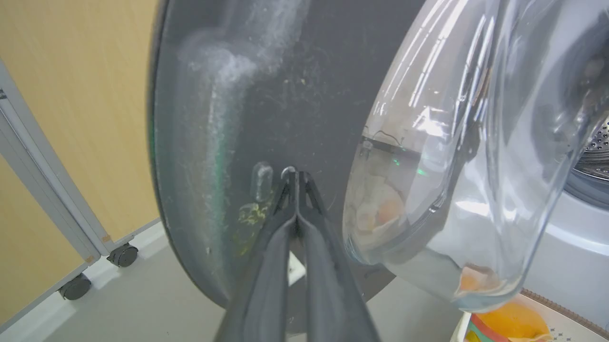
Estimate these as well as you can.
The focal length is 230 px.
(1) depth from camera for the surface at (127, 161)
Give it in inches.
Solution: 26.5 in
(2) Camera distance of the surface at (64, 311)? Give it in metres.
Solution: 0.643 m
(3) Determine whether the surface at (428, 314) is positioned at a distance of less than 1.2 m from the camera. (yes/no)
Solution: yes
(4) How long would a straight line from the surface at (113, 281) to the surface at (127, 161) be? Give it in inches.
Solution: 15.9 in
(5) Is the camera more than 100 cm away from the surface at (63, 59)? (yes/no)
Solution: no
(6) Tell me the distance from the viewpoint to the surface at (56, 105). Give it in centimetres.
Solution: 51.0 cm
